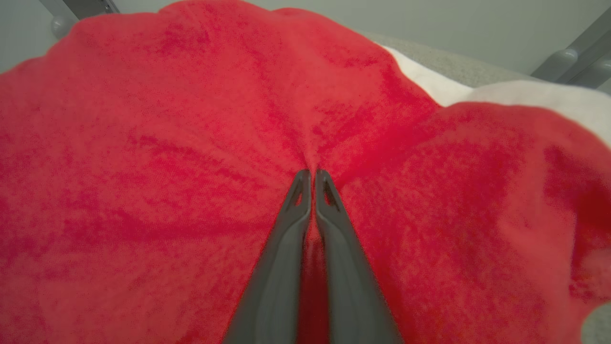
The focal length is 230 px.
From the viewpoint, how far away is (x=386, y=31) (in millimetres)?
421

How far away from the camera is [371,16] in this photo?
40.9 centimetres
